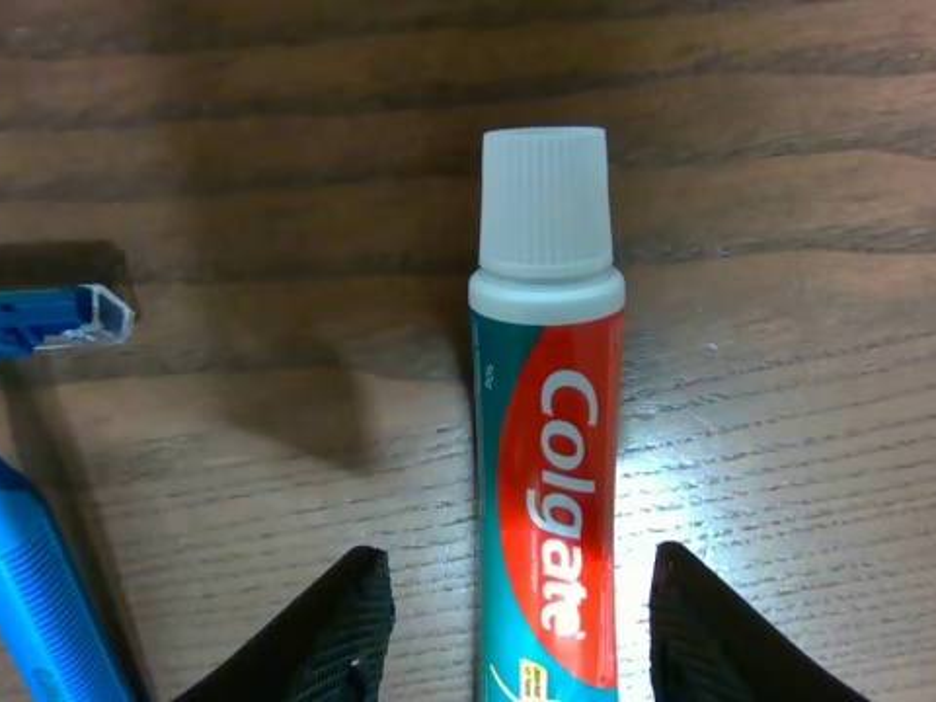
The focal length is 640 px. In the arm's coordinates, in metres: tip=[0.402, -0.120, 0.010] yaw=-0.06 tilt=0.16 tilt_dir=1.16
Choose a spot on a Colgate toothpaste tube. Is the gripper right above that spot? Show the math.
Colgate toothpaste tube: pixel (546, 449)
Going straight down, the gripper lands at: (499, 572)
Gap right in the picture ≈ 0.006 m
Gap up in the picture ≈ 0.022 m
Picture right, in the arm's axes = (cos(yaw), sin(yaw)) = (cos(-0.06), sin(-0.06)) = (0.998, -0.060)
Picture up, in the arm's axes = (-sin(yaw), cos(yaw)) = (0.060, 0.998)
Move = gap right * picture right + gap up * picture up = 0.006 * (0.998, -0.060) + 0.022 * (0.060, 0.998) = (0.007, 0.022) m
Goal = tip + move = (0.402, -0.120) + (0.007, 0.022) = (0.409, -0.098) m
Length of the move = sqrt(0.007^2 + 0.022^2) = 0.023 m
Lined up (within 0.02 m)? 0.023 >= 0.02, so no
